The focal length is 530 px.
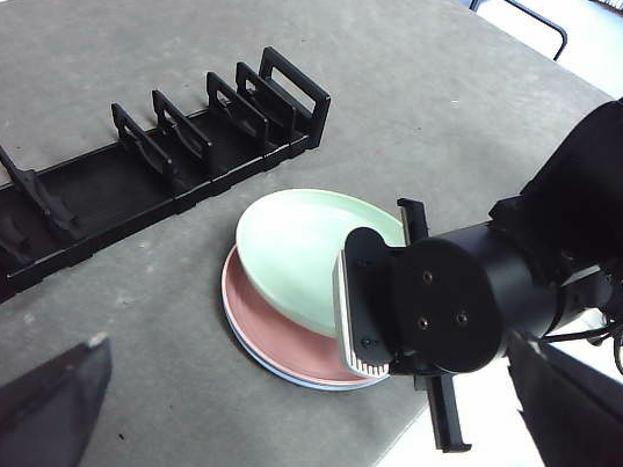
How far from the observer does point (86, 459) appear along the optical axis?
0.41 metres

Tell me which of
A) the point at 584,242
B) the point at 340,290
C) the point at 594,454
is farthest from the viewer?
the point at 340,290

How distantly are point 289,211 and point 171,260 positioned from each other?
0.433ft

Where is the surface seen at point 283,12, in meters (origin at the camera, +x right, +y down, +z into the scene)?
(-0.047, -0.375, 0.883)

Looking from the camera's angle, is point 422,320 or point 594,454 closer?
point 594,454

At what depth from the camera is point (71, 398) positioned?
0.10m

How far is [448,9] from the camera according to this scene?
998 millimetres

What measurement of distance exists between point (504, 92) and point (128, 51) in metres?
0.58

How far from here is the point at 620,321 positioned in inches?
15.92

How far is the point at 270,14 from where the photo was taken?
869 millimetres

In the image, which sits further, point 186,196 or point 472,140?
point 472,140

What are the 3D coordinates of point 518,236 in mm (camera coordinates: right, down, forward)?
(95, 2, 243)

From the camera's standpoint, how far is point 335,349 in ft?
1.63

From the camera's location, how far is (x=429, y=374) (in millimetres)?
278

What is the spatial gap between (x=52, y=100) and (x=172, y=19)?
25.3 cm

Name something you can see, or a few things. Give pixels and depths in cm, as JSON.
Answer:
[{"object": "dish rack", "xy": [106, 180], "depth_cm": 57.7}, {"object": "desk", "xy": [418, 71], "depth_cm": 84.4}]

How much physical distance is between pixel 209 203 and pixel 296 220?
10.5 centimetres

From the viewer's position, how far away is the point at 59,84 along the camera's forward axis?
2.189 feet
